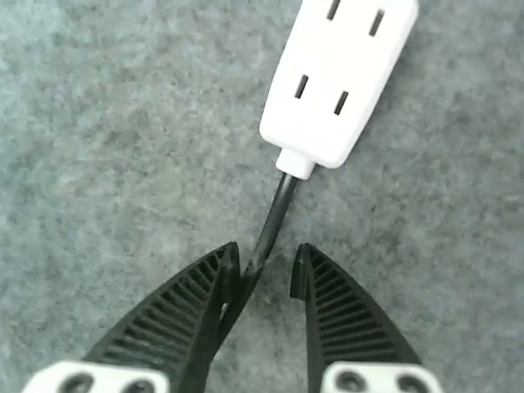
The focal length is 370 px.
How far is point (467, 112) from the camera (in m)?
0.119
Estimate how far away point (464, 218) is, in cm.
12.0
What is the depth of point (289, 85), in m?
0.107
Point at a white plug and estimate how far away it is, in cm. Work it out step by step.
Position in the image: (345, 45)
Edges: (281, 56), (378, 98)
Span in the image = √((378 - 281)² + (98 - 56)²) = 106 px
Actual span ≈ 3.0 cm
Distance = focal length · actual span / span in the image = 370 · 3.0 / 106 = 10.5 cm
